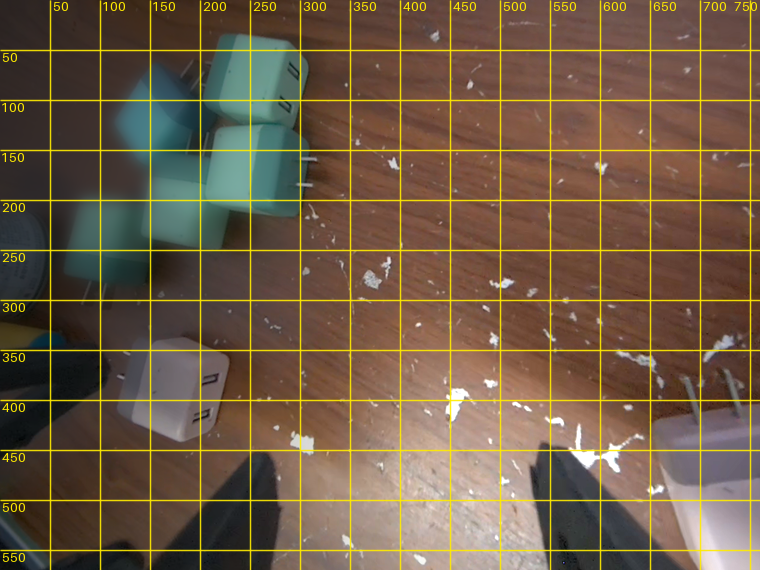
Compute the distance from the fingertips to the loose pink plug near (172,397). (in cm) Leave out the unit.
16.8
